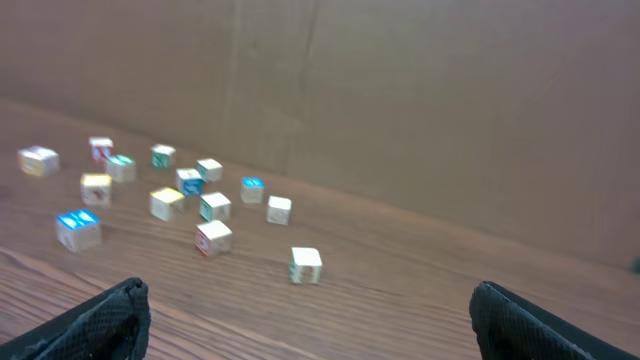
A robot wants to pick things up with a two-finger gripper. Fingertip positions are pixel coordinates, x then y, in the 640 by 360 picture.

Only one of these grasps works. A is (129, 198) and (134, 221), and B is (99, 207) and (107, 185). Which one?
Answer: B

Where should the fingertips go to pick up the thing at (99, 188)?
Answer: [[74, 196], [119, 194]]

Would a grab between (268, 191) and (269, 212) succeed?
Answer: No

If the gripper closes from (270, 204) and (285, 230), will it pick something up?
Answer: Yes

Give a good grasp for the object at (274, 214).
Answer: [[260, 213], [294, 218]]

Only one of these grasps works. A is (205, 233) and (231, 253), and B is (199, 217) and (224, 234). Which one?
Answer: A

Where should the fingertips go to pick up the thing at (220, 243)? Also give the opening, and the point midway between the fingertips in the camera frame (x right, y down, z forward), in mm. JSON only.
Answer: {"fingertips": [[189, 251], [235, 239]], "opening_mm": 59, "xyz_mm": [-127, 82, 399]}

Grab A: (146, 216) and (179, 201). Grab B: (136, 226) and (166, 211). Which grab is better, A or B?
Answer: A

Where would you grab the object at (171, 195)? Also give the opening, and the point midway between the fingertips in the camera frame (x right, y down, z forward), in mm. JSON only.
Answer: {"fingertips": [[151, 219], [185, 204]], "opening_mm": 58, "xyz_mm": [-203, 45, 446]}

